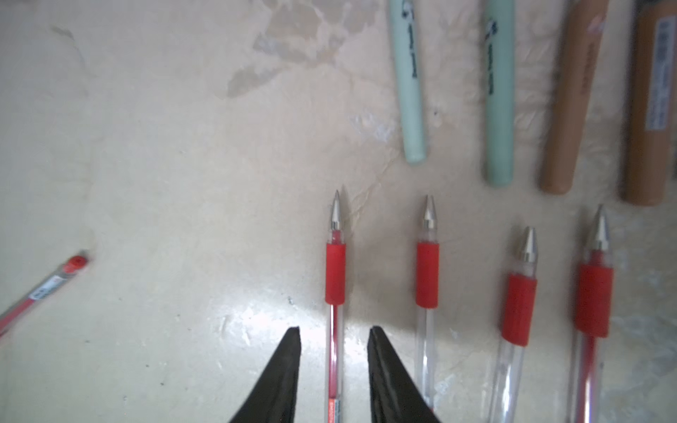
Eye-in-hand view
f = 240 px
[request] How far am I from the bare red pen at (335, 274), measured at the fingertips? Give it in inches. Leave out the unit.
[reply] 1.3
